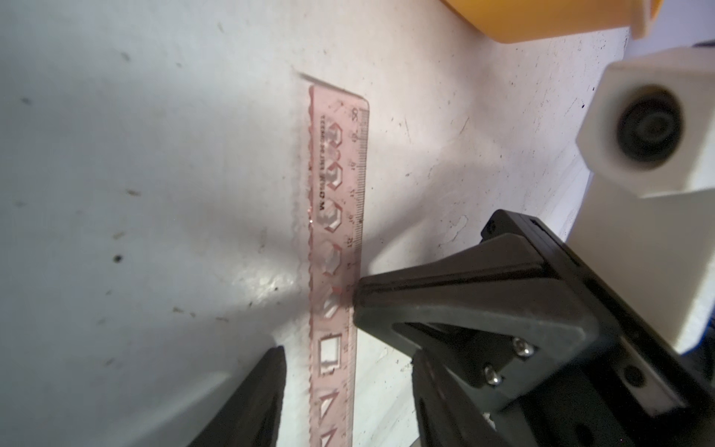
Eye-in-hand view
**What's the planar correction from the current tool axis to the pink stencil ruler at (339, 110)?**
Left 0.5 centimeters; up 8.0 centimeters

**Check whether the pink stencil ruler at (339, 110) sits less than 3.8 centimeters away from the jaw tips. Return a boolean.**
False

